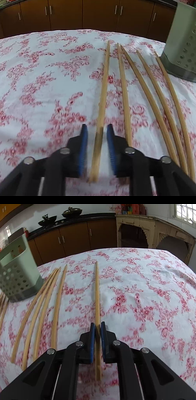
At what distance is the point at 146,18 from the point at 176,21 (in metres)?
1.23

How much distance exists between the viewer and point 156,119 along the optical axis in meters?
0.15

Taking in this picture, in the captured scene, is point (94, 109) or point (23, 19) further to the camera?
point (23, 19)

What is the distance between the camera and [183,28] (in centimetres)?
14.0

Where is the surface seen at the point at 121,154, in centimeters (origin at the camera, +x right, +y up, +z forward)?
(1.7, -4.1, 8.0)

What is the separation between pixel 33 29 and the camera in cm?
116.0

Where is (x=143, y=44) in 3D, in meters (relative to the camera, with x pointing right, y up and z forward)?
(0.120, 0.140, 0.277)

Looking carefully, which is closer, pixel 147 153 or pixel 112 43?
pixel 147 153

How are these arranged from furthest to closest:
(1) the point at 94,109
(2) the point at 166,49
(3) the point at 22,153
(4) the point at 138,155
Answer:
(2) the point at 166,49, (1) the point at 94,109, (3) the point at 22,153, (4) the point at 138,155

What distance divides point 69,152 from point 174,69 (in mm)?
234

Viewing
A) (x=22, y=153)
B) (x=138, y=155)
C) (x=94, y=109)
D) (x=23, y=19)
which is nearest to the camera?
(x=138, y=155)

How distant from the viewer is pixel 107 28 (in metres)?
1.20

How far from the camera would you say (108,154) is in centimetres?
11.6

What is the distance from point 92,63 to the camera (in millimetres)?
207

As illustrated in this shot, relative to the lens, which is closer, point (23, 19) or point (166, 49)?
point (166, 49)

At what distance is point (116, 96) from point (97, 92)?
1.04 inches

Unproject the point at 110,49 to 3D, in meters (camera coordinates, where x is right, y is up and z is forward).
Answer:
(0.026, 0.102, 0.241)

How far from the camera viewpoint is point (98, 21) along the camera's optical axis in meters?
1.14

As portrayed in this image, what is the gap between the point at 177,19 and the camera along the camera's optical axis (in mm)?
150

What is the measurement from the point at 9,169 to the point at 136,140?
150mm

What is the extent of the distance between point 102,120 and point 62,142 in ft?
0.17

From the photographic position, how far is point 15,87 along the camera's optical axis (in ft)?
0.53

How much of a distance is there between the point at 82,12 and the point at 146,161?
4.544 feet
